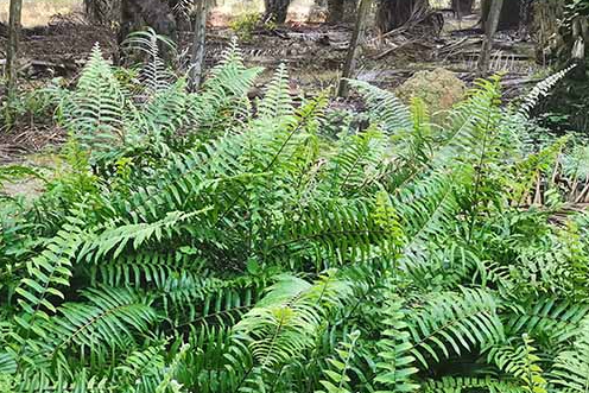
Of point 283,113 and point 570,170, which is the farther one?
point 570,170

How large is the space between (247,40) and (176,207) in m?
15.9

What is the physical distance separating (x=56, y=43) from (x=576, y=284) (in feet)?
48.1

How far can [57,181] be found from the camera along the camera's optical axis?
3.78 metres

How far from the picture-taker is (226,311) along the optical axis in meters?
3.52

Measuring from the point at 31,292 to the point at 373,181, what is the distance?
1.94 meters

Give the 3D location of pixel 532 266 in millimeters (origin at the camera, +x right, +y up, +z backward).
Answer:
(965, -299, -3904)

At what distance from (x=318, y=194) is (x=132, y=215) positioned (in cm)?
80

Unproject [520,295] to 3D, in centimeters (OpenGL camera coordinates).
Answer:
(90, -41, -381)

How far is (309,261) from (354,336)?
74cm

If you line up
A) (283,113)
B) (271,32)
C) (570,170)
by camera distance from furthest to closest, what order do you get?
(271,32) > (570,170) > (283,113)

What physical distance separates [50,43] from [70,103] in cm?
1302

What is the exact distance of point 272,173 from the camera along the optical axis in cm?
392

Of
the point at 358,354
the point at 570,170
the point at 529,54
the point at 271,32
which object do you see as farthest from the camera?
the point at 271,32

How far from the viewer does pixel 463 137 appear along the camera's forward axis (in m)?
4.91

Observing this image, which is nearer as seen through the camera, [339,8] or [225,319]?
[225,319]

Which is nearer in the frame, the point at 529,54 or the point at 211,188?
the point at 211,188

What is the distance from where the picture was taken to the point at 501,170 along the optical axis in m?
4.70

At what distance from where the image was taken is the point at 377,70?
51.0 ft

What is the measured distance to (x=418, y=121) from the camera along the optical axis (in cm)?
509

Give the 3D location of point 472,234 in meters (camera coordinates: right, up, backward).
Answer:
(0.77, -0.18, -4.18)

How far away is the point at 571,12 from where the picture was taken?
9475 mm

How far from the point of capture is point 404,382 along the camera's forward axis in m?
3.11
